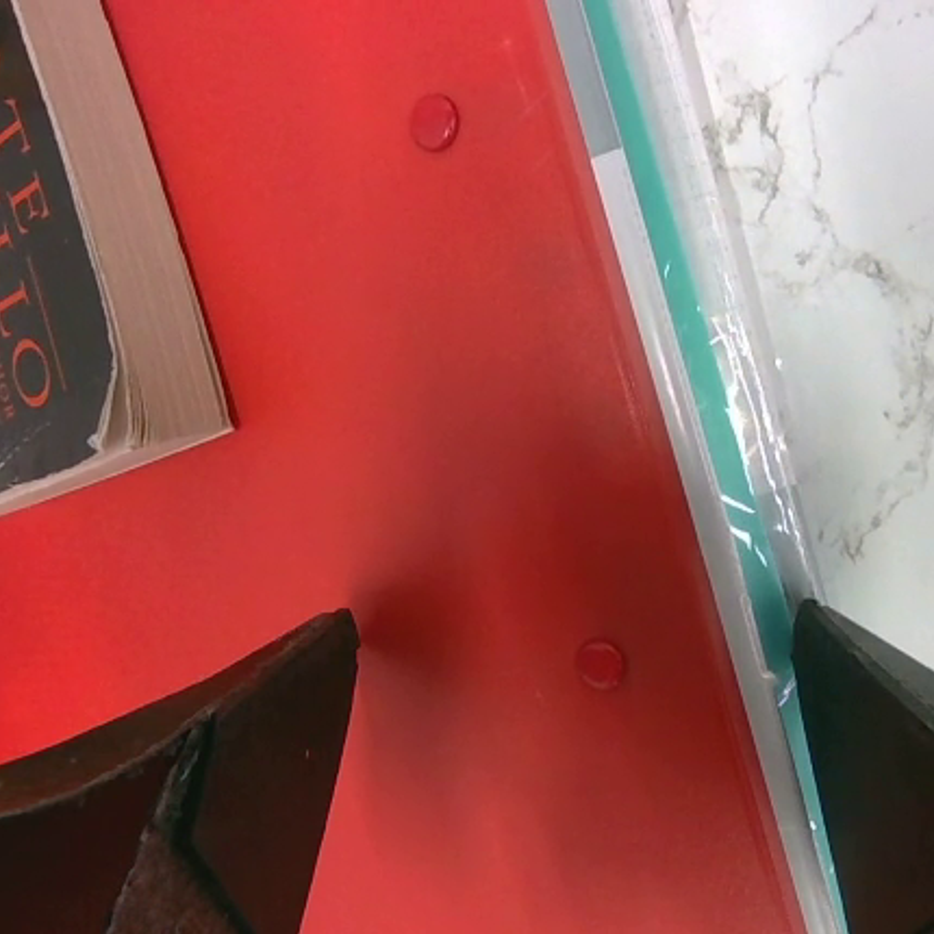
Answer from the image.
[request] If the arm must grab whichever item is horizontally nearer the right edge of the image, which does it take, the book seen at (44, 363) or the red plastic folder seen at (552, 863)?
[reply] the red plastic folder
[request] Told to pick the object farther right in the photo, which should the robot choose: the red plastic folder or the book?
[reply] the red plastic folder
[request] If a gradient fades the image to black at its top edge, which of the book or the red plastic folder would be dimmed more?
[reply] the book
